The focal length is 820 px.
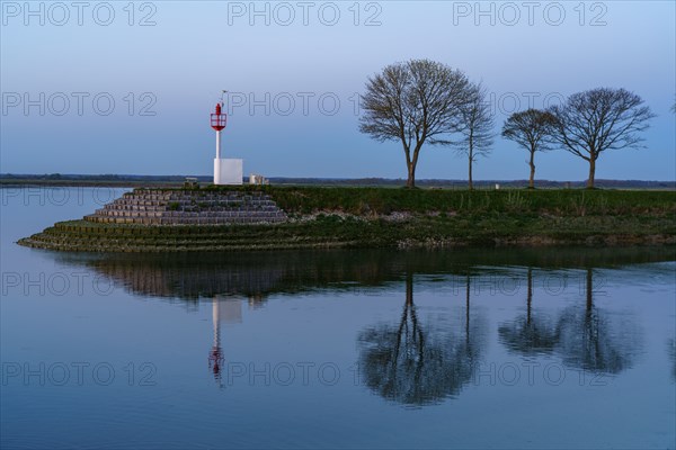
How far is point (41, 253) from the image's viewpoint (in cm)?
3916

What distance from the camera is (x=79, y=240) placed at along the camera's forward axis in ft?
133

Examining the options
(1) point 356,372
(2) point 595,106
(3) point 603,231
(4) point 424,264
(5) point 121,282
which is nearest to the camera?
(1) point 356,372

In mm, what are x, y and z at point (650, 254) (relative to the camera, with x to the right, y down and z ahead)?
(15401, 1471, 40312)

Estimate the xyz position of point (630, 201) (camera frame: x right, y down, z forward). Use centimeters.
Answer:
(2119, -167, 5931)

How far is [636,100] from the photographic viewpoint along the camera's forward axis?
7556cm

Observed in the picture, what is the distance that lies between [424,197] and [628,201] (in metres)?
15.9

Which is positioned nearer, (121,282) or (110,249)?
(121,282)

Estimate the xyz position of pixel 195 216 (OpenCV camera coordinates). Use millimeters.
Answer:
(-7429, -440, 42656)

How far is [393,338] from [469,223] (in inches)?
1176

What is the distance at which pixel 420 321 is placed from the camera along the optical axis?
22.3 meters

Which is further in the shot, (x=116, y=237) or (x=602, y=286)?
(x=116, y=237)

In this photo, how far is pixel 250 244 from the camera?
40.5 metres

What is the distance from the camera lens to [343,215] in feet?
157

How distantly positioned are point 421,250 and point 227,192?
37.6 ft

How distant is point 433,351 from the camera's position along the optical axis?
18719 millimetres

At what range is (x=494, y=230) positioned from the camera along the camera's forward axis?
47.4 meters

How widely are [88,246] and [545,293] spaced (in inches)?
895

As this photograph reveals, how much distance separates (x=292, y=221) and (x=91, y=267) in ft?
46.6

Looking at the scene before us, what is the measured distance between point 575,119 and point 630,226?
26616mm

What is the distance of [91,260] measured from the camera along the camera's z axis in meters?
35.5

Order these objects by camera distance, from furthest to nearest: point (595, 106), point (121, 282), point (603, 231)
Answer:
point (595, 106)
point (603, 231)
point (121, 282)

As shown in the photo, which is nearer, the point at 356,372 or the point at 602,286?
the point at 356,372
